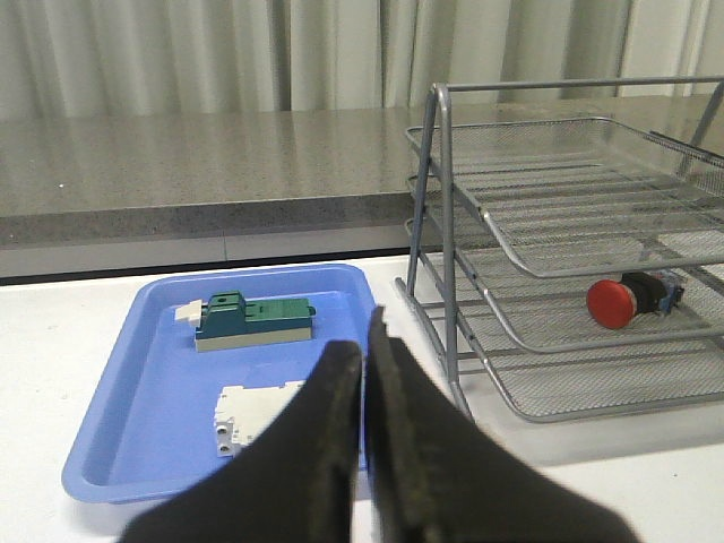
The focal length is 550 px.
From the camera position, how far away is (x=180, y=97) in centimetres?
124.5

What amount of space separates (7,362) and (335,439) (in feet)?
2.014

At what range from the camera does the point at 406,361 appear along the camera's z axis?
0.102m

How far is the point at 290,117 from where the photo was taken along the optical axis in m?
1.203

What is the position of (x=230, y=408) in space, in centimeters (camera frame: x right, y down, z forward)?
(-10.5, 12.8, 43.9)

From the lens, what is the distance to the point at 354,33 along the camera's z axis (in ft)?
3.948

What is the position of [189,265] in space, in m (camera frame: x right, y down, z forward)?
(-0.233, 0.025, 0.747)

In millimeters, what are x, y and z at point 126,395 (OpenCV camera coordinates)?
(-210, 132, 496)

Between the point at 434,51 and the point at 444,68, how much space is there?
0.206ft

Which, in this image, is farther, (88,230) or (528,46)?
(528,46)

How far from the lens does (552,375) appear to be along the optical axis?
1.703 ft

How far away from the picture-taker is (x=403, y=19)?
120.2cm

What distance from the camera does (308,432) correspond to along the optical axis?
0.079 m

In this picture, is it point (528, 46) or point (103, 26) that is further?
point (528, 46)

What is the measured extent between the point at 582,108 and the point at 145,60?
3.085 feet

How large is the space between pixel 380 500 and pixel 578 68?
1.420 metres

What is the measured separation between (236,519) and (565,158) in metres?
0.645

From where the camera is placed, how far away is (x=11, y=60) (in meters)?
1.146

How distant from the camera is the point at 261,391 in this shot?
0.458 metres

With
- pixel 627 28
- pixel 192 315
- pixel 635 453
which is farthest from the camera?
pixel 627 28

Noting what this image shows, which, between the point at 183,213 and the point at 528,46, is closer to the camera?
the point at 183,213

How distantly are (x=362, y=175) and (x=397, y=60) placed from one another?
0.535m

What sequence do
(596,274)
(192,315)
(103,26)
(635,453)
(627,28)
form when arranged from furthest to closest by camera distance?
(627,28) → (103,26) → (192,315) → (635,453) → (596,274)
